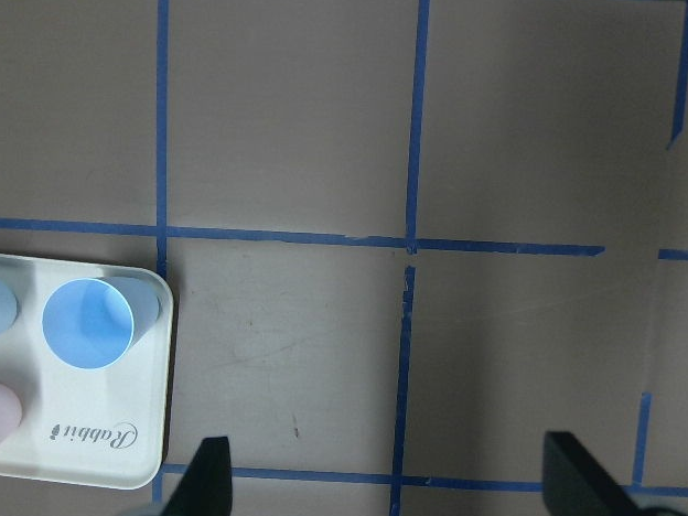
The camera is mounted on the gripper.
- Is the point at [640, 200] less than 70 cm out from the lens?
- yes
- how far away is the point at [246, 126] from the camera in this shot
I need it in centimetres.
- 48.3 cm
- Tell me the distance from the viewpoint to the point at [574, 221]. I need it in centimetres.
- 48.8 cm
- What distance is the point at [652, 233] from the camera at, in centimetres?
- 48.9 cm
